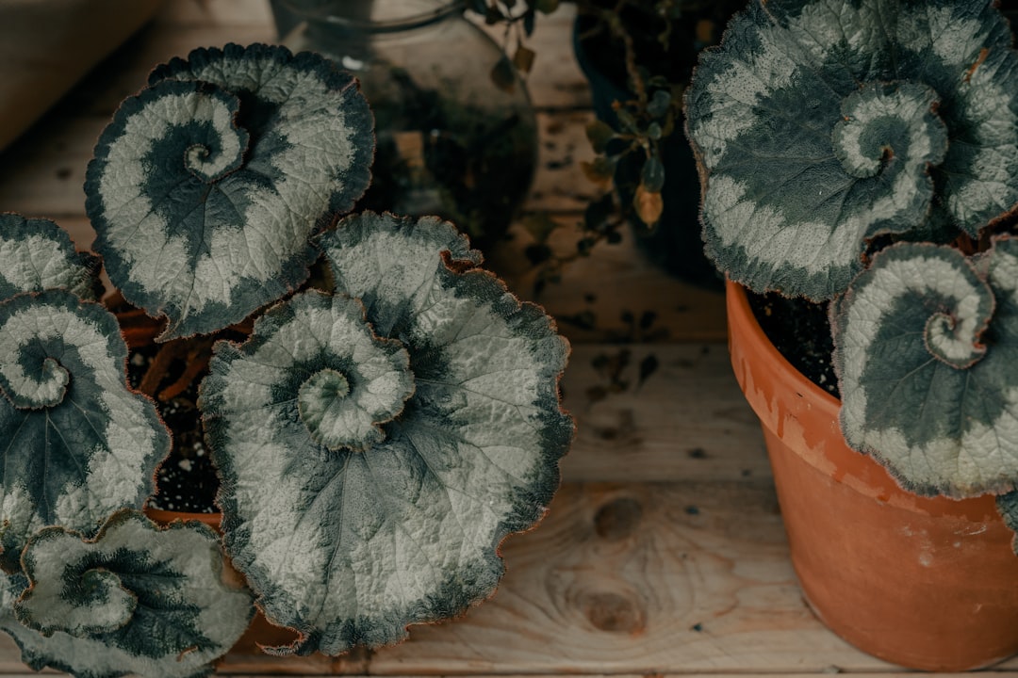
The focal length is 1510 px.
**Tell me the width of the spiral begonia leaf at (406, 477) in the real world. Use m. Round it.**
0.12

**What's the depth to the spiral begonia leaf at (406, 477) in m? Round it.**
0.51

